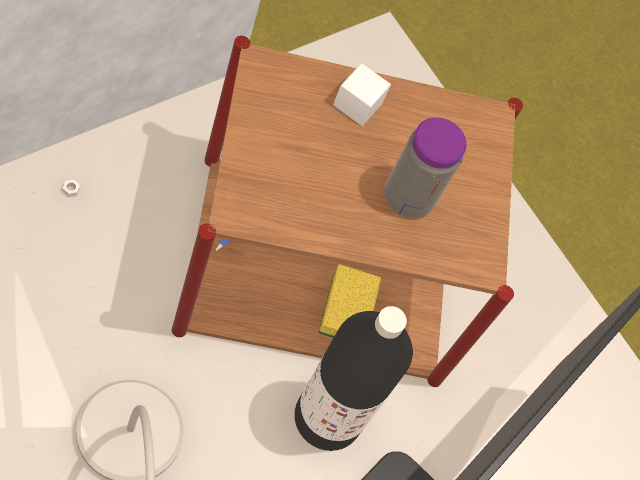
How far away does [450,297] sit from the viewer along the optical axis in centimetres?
168.3

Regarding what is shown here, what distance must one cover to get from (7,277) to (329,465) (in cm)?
46.5

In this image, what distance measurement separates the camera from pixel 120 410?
1.497m

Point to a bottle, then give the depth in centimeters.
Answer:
[354, 378], 134.5 centimeters

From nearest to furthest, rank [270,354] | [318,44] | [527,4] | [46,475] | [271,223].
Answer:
1. [271,223]
2. [46,475]
3. [270,354]
4. [318,44]
5. [527,4]

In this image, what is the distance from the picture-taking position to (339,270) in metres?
1.622

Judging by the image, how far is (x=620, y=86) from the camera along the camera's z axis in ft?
9.135

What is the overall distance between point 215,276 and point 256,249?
6.9 cm

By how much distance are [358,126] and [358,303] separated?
0.880 feet

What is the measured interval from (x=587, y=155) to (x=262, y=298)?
1.272 m

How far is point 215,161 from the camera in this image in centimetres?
168.6

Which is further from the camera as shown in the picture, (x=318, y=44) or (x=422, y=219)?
(x=318, y=44)

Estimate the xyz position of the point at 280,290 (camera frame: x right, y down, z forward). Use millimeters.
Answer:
(-51, 66, 1625)

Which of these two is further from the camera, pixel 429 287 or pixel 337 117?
pixel 429 287

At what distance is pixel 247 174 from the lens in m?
1.383

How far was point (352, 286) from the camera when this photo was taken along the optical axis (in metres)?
1.615

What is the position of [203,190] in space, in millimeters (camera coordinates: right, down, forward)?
(-157, -67, 1678)

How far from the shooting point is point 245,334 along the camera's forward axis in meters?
1.586

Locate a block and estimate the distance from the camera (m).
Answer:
(361, 94), 1.412 m
